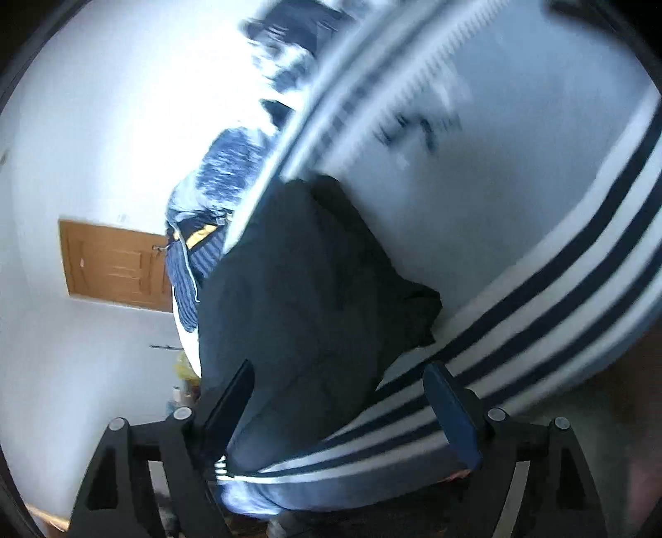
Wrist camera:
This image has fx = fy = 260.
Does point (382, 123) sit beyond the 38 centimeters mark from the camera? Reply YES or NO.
NO
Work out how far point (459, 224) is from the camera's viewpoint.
Roughly 6.7 inches.
